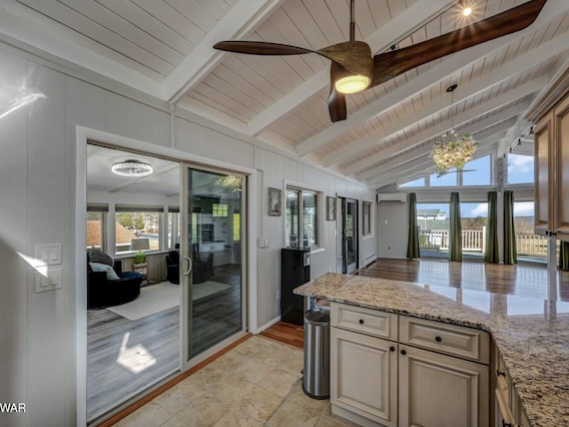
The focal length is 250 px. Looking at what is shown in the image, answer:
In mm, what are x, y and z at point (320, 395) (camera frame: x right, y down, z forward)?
(289, 1506, 2126)

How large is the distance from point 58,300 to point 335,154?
14.6 ft

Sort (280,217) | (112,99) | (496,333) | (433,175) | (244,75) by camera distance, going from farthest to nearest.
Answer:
(433,175) → (280,217) → (244,75) → (112,99) → (496,333)

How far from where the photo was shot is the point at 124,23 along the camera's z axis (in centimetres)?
160

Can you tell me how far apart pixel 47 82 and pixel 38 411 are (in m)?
2.03

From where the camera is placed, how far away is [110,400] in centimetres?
201

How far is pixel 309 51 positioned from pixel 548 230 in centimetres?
183

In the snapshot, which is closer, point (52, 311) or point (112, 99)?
point (52, 311)

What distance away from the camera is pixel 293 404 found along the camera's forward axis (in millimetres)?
2064

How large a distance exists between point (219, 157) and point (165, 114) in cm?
70

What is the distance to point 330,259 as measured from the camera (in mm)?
5586

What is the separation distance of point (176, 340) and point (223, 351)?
65 centimetres

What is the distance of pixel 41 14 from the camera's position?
1436 millimetres

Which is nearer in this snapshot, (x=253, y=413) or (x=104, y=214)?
(x=253, y=413)

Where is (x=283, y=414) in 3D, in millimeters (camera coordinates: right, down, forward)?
(-9, 1541, 1957)

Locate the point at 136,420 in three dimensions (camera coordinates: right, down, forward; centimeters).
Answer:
(-111, 154, 185)

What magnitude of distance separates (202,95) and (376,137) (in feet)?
9.92

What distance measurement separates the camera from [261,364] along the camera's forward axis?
103 inches

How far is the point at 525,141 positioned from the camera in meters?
8.00

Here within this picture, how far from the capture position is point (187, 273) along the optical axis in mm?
2513

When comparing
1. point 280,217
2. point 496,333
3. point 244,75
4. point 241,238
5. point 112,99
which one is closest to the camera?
point 496,333

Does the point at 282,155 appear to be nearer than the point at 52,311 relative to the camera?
No

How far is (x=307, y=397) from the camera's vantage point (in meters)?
2.15
